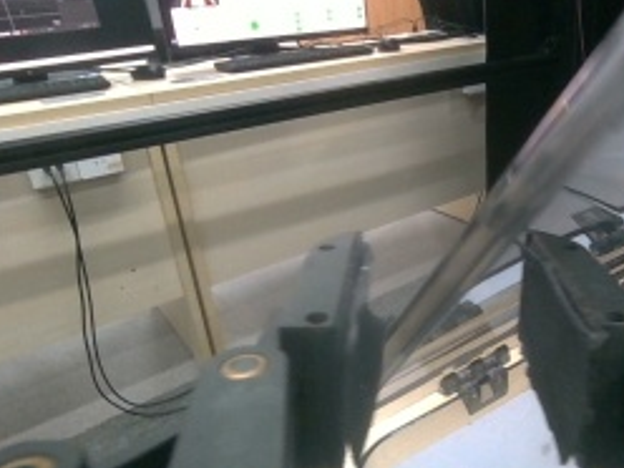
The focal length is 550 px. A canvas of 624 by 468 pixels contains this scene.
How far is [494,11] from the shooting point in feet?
3.819

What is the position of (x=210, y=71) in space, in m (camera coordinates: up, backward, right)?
(0.408, -1.433, -0.250)

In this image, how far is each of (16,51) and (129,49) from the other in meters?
0.248

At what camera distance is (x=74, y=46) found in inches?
56.85

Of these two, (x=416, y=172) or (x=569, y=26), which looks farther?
(x=416, y=172)

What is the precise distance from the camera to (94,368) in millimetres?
1535

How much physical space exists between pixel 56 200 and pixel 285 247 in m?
0.564

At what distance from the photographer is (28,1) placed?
1380mm

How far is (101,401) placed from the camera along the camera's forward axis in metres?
1.462

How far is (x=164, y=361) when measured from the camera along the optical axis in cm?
158.4

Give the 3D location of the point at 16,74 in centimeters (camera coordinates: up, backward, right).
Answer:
(38.2, -142.5, -69.9)

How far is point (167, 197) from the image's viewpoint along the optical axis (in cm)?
130.9

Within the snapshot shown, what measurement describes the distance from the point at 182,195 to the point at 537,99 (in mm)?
875

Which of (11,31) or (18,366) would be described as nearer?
(11,31)

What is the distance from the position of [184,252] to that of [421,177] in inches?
28.65

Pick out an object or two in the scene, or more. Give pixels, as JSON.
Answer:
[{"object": "desk", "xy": [169, 99]}]

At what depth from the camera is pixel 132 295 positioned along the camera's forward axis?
1.333m

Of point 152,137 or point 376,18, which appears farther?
point 376,18
